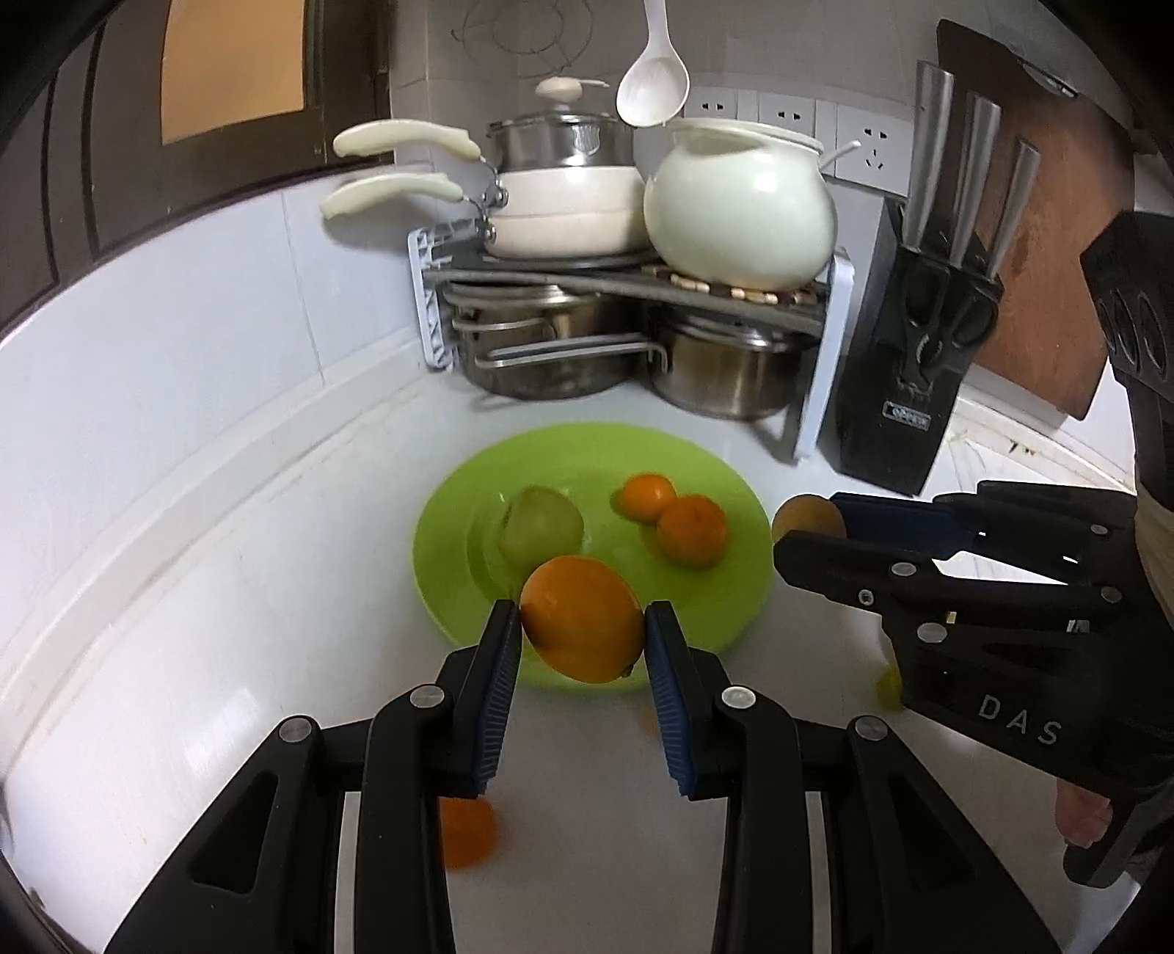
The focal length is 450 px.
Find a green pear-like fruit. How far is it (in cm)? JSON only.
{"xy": [541, 519], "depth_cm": 23.7}
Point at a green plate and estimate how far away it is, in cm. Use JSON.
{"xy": [454, 585], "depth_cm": 24.4}
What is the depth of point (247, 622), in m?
0.23
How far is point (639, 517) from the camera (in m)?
0.28
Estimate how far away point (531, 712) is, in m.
0.20
